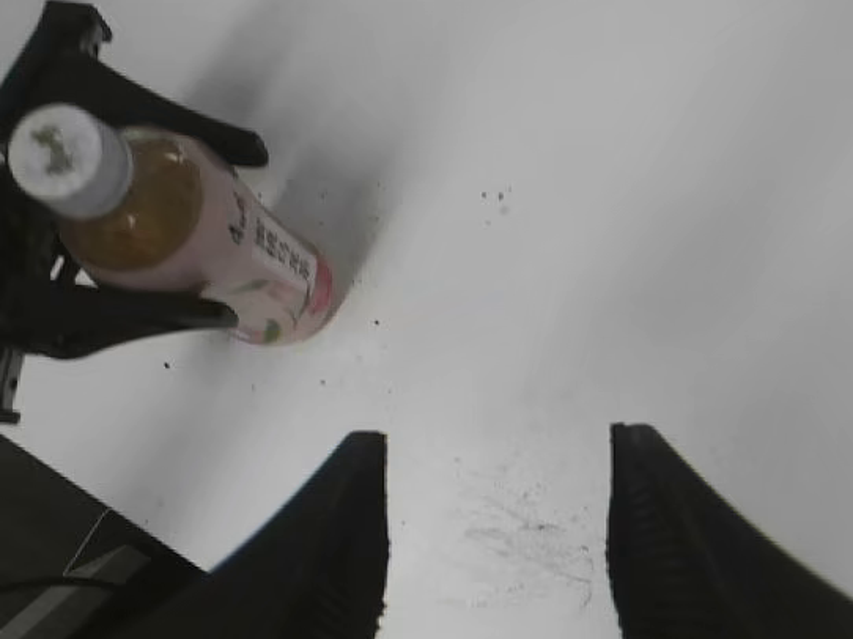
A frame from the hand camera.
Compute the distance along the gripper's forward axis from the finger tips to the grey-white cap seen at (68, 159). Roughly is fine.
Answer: The grey-white cap seen at (68, 159) is 13 cm ahead.
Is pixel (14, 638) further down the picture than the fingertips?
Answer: Yes.
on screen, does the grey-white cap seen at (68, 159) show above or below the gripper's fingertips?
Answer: The grey-white cap seen at (68, 159) appears above the gripper's fingertips in the camera image.
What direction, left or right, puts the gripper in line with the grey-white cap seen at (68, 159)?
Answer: Left, that's it.
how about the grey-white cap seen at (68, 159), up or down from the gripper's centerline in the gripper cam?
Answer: Up, in its own frame.
